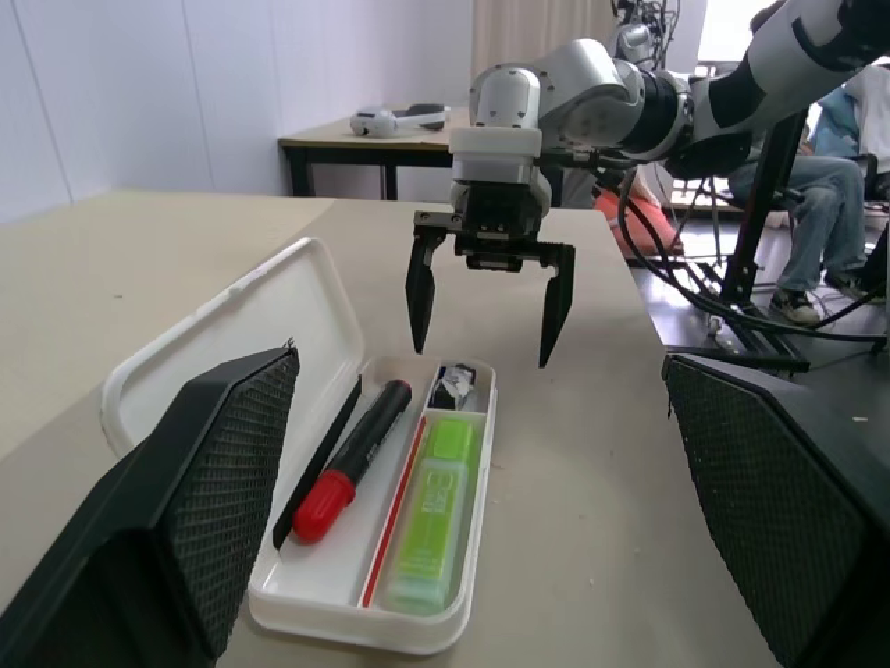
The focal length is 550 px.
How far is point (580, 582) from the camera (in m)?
0.220
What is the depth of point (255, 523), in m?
0.080
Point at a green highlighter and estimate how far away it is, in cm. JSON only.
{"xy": [419, 583], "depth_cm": 21.4}
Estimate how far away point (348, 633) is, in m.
0.198
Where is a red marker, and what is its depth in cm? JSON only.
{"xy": [331, 493], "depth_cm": 24.7}
